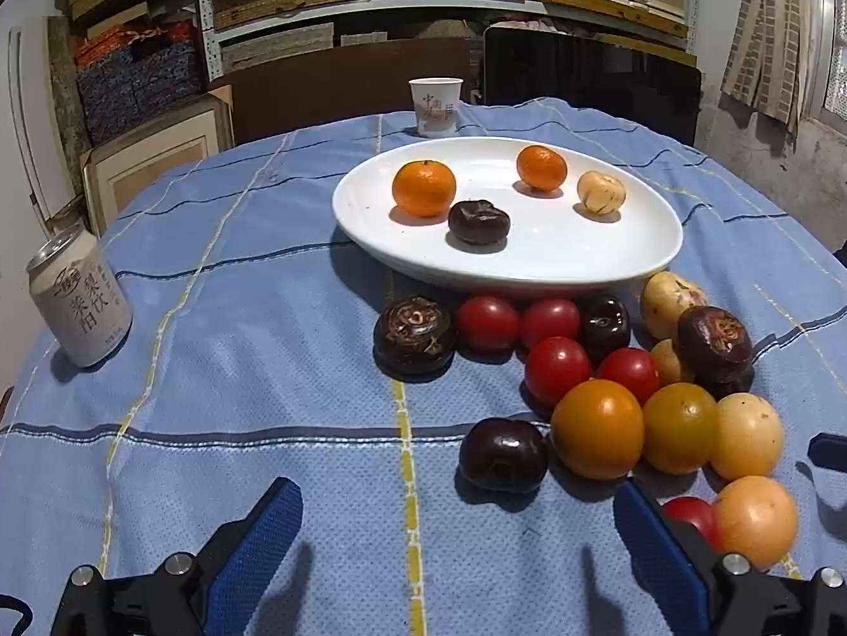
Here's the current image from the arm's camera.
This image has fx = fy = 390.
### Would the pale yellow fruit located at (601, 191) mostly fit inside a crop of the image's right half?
yes

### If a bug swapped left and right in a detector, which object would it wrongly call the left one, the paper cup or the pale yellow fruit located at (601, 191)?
the pale yellow fruit

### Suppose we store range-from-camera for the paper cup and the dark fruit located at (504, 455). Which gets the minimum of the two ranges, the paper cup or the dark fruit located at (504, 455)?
the dark fruit

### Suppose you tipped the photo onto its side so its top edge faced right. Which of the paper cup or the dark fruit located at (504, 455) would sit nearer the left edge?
the dark fruit

